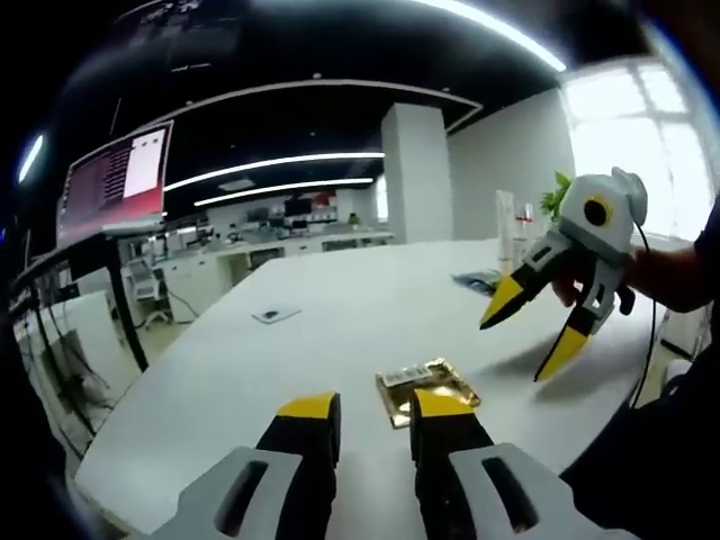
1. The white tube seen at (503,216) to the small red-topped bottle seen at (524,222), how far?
51 mm
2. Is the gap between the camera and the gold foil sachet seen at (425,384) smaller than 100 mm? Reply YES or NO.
NO
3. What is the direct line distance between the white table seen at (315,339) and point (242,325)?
131 mm
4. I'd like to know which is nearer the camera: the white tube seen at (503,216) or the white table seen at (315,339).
the white table
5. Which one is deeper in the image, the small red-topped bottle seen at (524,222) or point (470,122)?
point (470,122)
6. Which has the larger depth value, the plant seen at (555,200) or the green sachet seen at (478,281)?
the plant
